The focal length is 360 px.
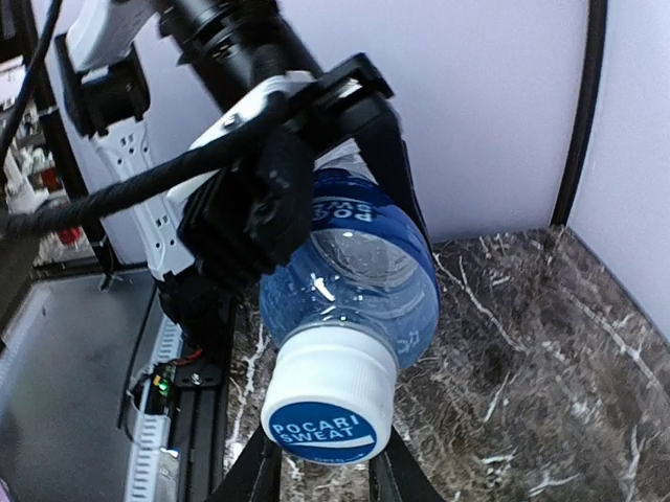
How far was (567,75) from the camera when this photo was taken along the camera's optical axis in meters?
0.535

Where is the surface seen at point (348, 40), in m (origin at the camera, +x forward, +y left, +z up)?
(0.483, -0.035, 0.324)

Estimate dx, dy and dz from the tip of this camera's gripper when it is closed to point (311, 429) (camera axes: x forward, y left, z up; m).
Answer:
(-0.021, 0.003, 0.013)

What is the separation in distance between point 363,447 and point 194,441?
1.332ft

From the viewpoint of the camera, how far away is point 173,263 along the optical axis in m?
0.402

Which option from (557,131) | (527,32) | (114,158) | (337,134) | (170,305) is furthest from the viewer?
(557,131)

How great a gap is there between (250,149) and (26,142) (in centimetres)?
88.8

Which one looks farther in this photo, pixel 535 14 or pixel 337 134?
pixel 535 14

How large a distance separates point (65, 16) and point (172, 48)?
206 millimetres

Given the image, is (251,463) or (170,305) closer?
(251,463)

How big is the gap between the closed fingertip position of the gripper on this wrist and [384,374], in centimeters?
3.0

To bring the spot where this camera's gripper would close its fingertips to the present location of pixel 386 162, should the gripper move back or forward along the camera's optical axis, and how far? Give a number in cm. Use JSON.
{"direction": "forward", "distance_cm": 4.8}

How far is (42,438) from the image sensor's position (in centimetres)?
36.5

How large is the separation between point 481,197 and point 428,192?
0.121 metres

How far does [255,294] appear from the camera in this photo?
1.950ft

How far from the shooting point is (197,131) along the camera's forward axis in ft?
1.802

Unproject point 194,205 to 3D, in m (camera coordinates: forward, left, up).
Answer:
(0.085, 0.033, 0.012)

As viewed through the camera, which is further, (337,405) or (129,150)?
(129,150)

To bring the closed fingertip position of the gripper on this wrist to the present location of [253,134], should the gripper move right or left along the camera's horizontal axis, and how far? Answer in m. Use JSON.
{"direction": "left", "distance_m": 0.018}

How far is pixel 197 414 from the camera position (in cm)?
41.8

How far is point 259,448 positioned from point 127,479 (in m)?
0.419

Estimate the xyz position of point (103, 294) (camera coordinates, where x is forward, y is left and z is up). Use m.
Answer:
(0.618, 0.442, -0.085)

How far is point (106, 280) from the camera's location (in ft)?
2.128

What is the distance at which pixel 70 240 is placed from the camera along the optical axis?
741 millimetres

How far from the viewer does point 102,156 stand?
1.123 feet

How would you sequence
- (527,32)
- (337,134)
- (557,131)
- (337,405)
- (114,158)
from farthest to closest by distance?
(557,131)
(527,32)
(114,158)
(337,134)
(337,405)

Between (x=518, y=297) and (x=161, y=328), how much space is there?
1.944 ft
